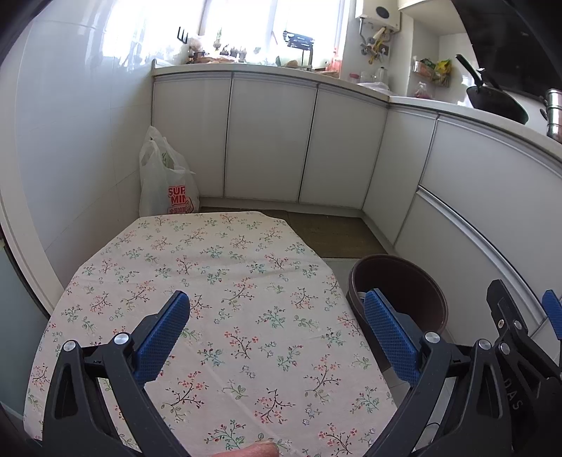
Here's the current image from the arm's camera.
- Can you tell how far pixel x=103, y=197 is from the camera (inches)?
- 23 in.
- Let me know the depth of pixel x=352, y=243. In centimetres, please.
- 108 cm.
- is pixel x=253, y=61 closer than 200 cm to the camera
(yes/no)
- Yes.
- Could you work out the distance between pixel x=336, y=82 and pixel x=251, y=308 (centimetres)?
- 104 cm.
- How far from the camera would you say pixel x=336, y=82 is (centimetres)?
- 84 cm.
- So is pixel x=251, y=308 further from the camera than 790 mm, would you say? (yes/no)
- No.
